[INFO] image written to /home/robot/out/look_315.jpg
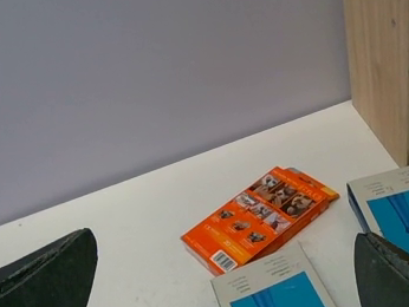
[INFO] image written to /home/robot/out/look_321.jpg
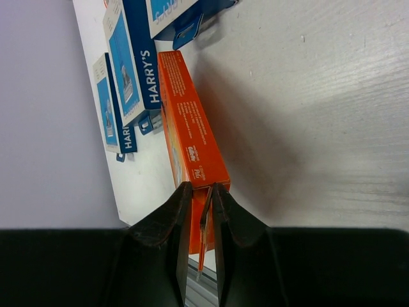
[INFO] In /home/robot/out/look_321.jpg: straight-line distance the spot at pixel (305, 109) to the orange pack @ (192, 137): 8.3 centimeters
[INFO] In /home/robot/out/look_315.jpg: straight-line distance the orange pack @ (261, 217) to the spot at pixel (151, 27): 29.7 centimeters
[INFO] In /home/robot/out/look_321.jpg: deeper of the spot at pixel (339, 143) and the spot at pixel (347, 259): the spot at pixel (339, 143)
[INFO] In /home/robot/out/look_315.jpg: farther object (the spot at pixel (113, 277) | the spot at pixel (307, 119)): the spot at pixel (307, 119)
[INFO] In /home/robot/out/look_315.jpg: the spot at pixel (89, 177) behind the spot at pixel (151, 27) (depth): 11.2 centimeters
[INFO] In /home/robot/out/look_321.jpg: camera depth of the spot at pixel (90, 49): 68.4 centimeters
